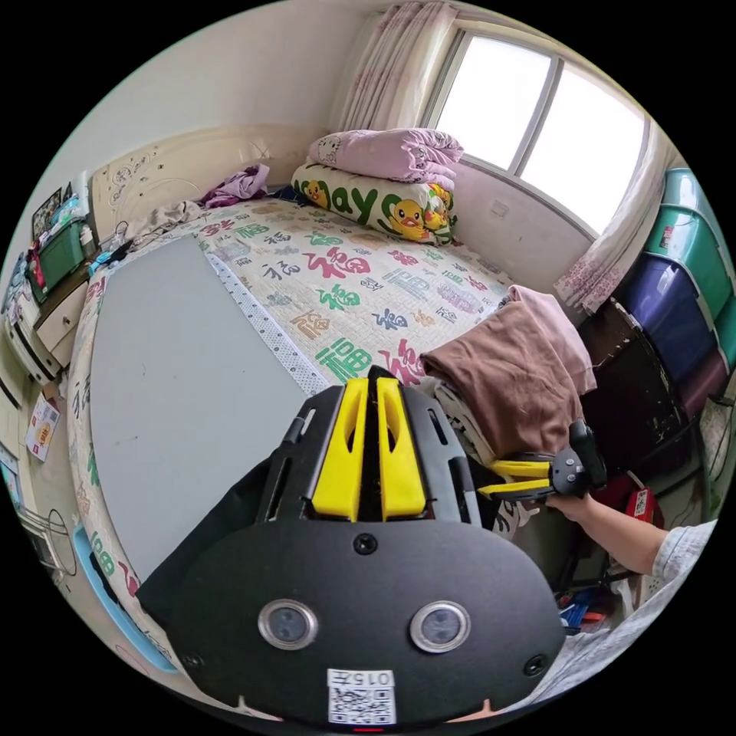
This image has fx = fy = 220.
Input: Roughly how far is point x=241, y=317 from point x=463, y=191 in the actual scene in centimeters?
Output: 173.7cm
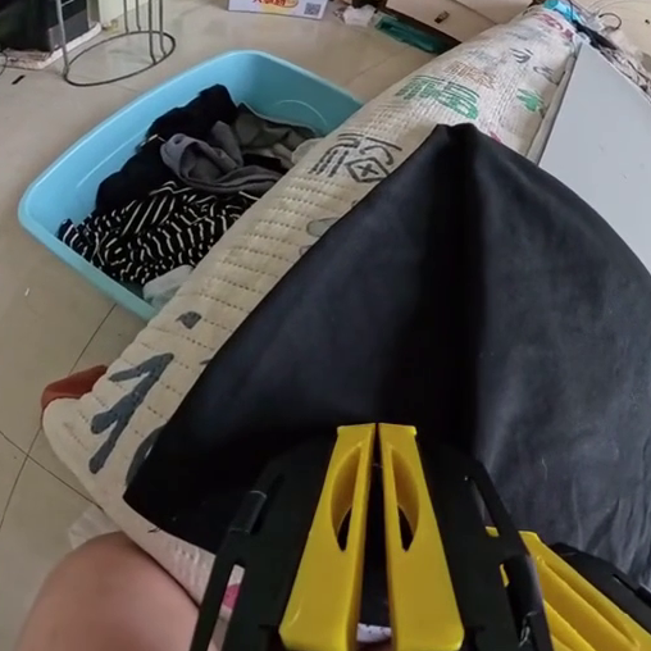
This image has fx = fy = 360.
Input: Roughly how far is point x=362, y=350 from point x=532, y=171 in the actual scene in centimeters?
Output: 27.8cm
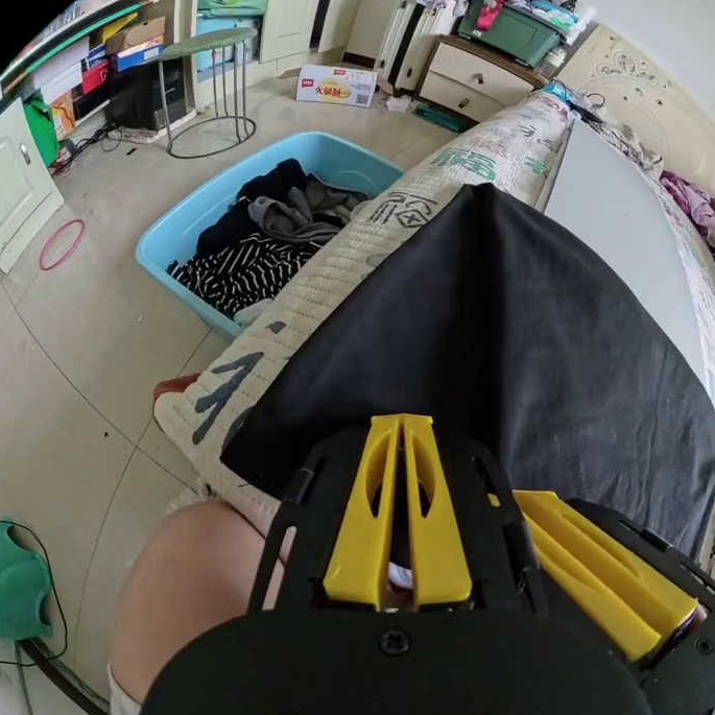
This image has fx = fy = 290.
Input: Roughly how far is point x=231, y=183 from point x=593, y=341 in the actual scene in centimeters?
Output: 85.8cm
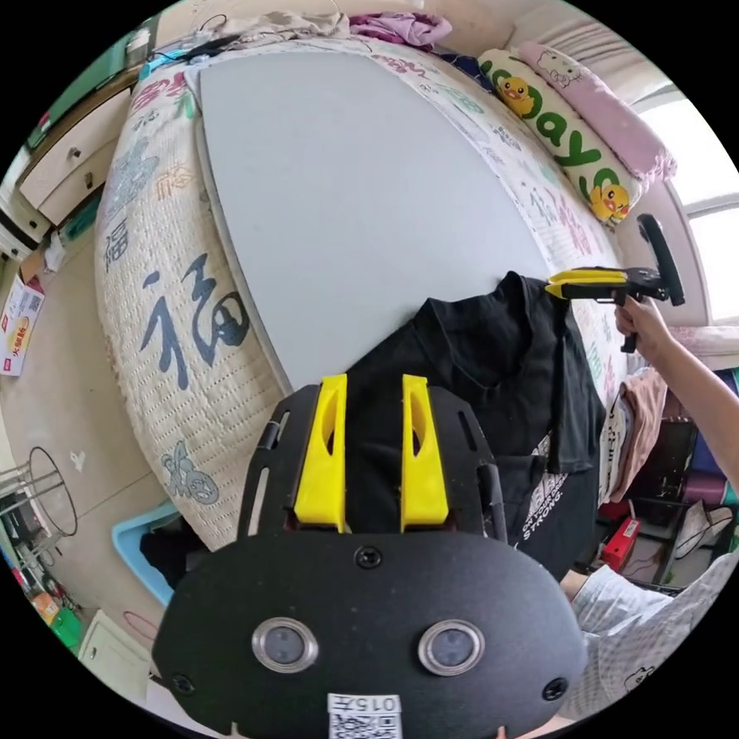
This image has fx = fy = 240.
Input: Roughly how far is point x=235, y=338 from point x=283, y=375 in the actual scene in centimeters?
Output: 7.7cm
